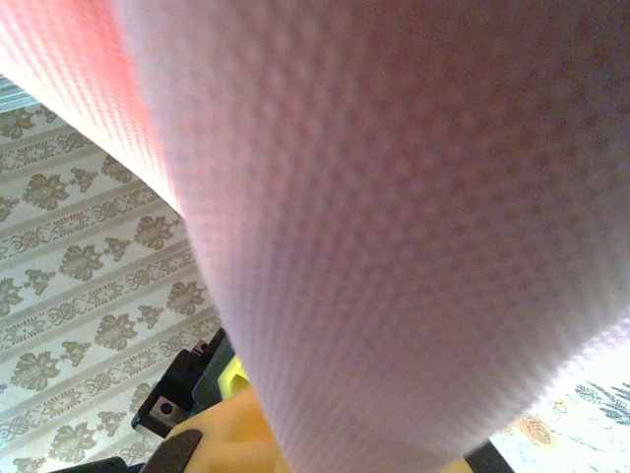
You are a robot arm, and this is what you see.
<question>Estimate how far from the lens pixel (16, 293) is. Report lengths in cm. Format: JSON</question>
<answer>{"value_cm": 65.4}</answer>
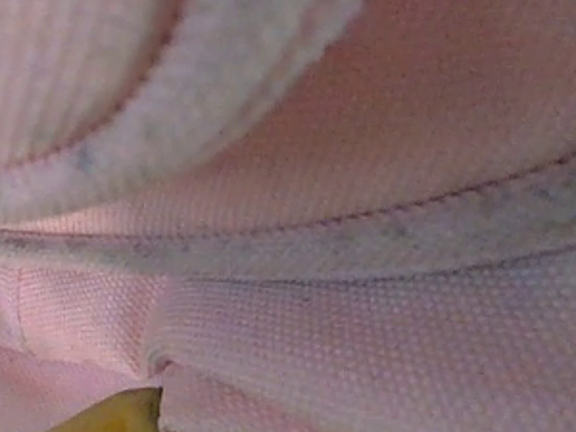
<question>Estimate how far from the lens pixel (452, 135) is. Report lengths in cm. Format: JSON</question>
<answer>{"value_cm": 8.0}</answer>
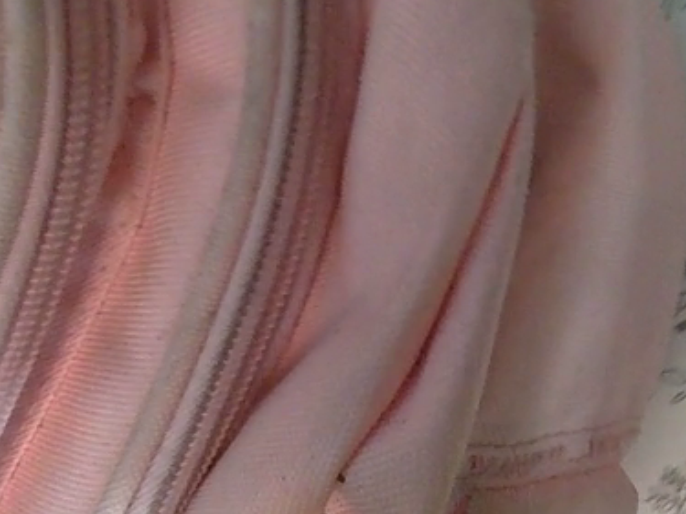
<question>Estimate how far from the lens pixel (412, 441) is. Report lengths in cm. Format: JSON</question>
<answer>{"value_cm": 9.1}</answer>
